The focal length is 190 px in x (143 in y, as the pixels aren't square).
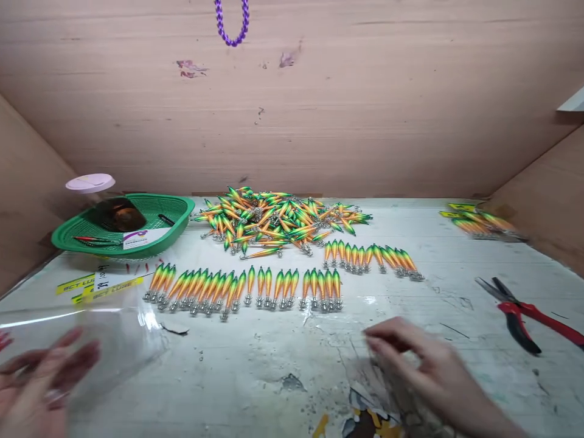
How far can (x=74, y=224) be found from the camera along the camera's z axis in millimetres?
396

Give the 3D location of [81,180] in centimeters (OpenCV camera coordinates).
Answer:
(-46.1, -11.4, 35.1)

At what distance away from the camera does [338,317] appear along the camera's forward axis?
356 mm

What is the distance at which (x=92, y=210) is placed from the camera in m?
0.412

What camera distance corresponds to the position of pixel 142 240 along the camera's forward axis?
42.1 cm

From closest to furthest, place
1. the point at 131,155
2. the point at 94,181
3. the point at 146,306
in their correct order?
the point at 146,306, the point at 94,181, the point at 131,155

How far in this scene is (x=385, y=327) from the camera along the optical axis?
262mm

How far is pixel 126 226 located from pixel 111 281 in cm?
20.4

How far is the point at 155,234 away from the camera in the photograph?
44.3cm

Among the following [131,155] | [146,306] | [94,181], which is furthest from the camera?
[131,155]

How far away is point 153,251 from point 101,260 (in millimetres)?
150

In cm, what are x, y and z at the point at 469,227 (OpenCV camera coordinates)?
(49.7, 3.2, 63.4)

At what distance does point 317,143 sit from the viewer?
1.497 feet

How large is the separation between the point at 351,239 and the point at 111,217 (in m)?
0.651

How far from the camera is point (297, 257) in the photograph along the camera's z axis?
0.458 meters

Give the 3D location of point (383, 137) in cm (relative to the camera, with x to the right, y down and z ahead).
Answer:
(20.0, -24.3, 47.1)

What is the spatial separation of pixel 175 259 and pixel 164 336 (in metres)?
0.195

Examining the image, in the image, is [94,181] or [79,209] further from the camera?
[79,209]

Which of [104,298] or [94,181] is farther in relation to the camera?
[94,181]

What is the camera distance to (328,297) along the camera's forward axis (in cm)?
38.0

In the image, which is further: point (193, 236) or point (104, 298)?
point (193, 236)

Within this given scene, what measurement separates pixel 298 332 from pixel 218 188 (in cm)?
47.1

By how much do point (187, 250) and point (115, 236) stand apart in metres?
0.211
